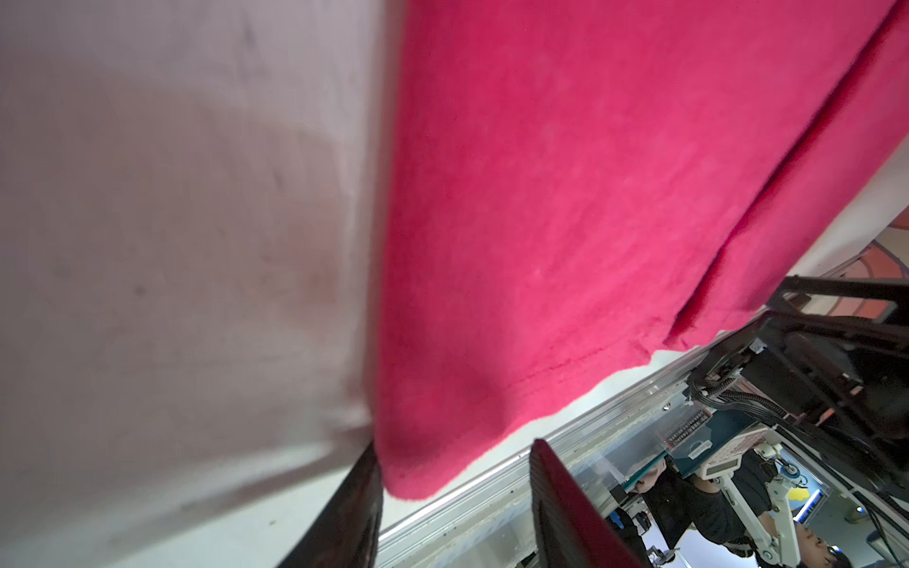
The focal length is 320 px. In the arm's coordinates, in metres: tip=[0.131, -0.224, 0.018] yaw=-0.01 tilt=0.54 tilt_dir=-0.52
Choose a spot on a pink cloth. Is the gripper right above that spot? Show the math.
Pink cloth: at (601, 127)
Where the gripper would land: (445, 447)
Error right in the picture ≈ 0.030 m
Error up in the picture ≈ 0.083 m
Picture right, in the arm's axes = (cos(yaw), sin(yaw)) = (cos(-0.01), sin(-0.01)) = (1.000, -0.010)
Picture up, in the arm's axes = (-sin(yaw), cos(yaw)) = (0.010, 1.000)
Move = error right × picture right + error up × picture up = 0.030 × (1.000, -0.010) + 0.083 × (0.010, 1.000) = (0.031, 0.083) m
Goal = tip + move = (0.131, -0.224) + (0.031, 0.083) = (0.162, -0.141) m
Length of the move = √(0.031² + 0.083²) = 0.089 m
Lined up (within 0.02 m)? 0.089 ≥ 0.02, so no
